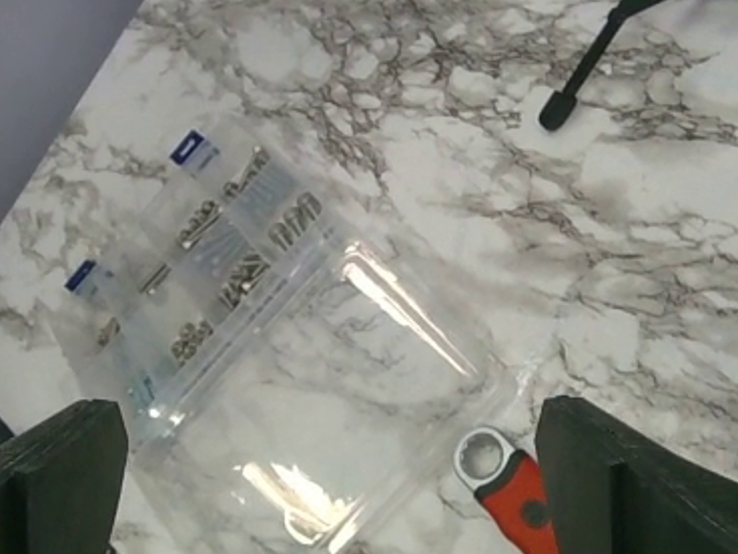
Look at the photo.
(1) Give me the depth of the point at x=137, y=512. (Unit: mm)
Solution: About 495 mm.
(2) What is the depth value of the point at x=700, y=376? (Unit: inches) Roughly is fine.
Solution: About 14 in.
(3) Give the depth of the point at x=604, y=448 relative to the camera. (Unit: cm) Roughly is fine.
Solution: About 11 cm.
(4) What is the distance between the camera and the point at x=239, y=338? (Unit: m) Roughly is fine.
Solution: About 0.49 m.
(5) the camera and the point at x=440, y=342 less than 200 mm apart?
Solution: No.
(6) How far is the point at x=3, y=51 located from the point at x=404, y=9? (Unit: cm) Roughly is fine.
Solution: About 38 cm.
